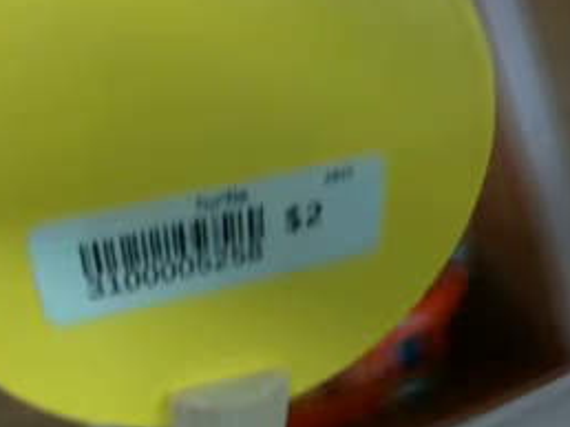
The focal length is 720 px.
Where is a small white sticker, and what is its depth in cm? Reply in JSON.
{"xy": [155, 253], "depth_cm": 6.0}
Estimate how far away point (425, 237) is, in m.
0.07
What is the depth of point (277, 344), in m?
0.07
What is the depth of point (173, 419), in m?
0.07
